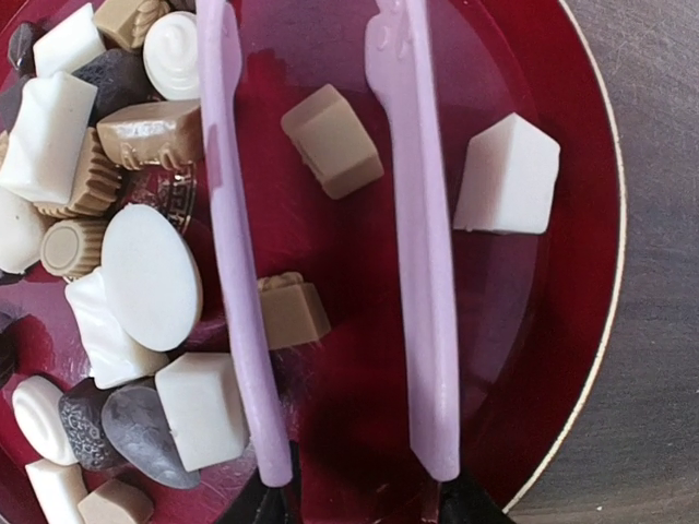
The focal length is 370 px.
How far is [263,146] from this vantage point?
0.102 metres

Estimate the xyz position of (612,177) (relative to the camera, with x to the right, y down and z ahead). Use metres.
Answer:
(0.065, -0.021, 0.077)

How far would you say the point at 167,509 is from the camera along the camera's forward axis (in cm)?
10.1

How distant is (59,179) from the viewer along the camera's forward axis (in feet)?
0.252

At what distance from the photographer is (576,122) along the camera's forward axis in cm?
8.6

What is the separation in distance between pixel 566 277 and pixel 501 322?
0.89 inches

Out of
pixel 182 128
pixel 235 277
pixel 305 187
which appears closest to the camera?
pixel 235 277

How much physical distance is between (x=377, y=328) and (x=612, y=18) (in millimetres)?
152

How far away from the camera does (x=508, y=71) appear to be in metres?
0.099

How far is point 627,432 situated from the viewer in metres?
0.102

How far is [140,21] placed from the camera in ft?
0.289

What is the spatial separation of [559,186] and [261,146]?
0.087 metres

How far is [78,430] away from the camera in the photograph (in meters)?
0.085

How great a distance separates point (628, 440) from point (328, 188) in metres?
0.140

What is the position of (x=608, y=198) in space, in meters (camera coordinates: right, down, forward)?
(0.065, -0.016, 0.078)

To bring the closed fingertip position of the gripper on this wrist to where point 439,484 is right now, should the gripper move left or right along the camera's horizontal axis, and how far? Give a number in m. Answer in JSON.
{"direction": "right", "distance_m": 0.017}

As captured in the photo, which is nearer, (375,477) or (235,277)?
(235,277)

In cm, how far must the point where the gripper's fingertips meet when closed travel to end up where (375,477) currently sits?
1.6

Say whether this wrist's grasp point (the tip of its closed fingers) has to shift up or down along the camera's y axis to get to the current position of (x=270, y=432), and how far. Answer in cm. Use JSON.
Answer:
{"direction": "up", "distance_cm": 2.3}

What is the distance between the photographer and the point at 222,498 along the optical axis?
10.1 centimetres

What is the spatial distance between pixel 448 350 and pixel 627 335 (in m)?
0.086

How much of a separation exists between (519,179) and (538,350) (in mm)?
49

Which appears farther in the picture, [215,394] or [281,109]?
[281,109]

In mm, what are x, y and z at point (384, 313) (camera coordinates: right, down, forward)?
(8, 15, 102)

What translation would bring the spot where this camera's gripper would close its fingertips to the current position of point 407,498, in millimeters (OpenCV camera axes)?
(15, 22, 8)

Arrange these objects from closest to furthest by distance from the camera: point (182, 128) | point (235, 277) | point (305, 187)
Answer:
1. point (235, 277)
2. point (182, 128)
3. point (305, 187)

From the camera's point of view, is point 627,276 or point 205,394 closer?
point 205,394
